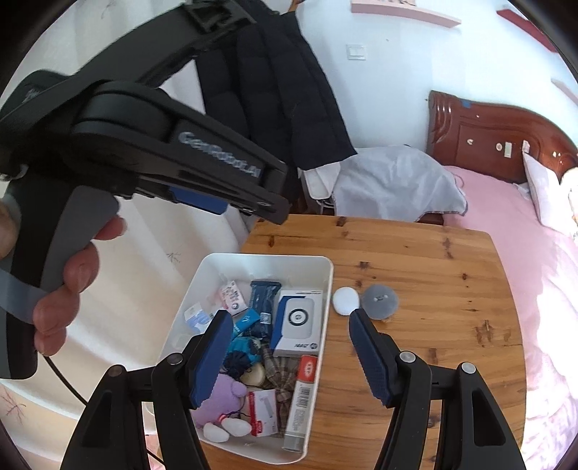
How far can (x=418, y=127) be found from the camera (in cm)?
88.5

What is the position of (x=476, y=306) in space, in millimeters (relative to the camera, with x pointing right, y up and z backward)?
(365, -107, -323)

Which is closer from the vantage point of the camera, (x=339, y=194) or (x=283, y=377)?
(x=283, y=377)

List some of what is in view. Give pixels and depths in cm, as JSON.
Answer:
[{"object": "barcode", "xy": [305, 394], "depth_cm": 24.2}, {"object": "grey round disc", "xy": [379, 300], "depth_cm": 35.5}, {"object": "dark blue wrapper", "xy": [265, 293], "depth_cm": 39.9}]

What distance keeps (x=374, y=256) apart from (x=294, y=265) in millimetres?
186

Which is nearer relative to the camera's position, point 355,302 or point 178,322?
point 178,322

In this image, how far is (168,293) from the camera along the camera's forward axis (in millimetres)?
383

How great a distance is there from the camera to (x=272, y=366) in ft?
1.036

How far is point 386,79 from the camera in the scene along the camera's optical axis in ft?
2.505

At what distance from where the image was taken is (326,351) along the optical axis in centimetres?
33.9

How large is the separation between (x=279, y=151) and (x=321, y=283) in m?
0.461

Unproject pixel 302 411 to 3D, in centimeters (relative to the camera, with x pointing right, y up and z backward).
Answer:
(1.2, -19.4, -22.4)

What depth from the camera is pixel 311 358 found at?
28.3 centimetres

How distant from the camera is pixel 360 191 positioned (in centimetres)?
76.9

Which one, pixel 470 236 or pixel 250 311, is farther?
pixel 470 236

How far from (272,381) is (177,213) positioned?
14.20 inches

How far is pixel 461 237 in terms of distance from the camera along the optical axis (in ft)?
1.464

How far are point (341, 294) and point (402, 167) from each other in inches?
25.72
